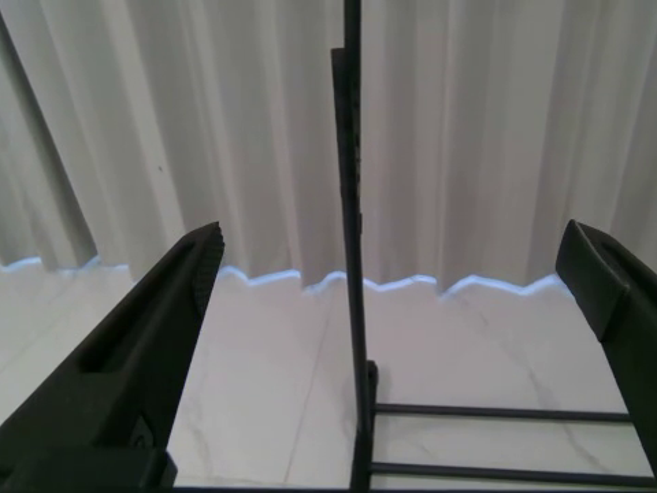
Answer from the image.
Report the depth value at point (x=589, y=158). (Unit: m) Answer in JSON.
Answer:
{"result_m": 1.09}
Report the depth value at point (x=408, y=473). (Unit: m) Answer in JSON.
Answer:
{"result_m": 0.82}
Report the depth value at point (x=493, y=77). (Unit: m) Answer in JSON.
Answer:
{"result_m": 1.04}
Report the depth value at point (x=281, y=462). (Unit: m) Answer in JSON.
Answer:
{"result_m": 0.87}
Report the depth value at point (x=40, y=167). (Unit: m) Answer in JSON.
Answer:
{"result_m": 1.36}
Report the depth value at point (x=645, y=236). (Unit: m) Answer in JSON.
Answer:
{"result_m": 1.15}
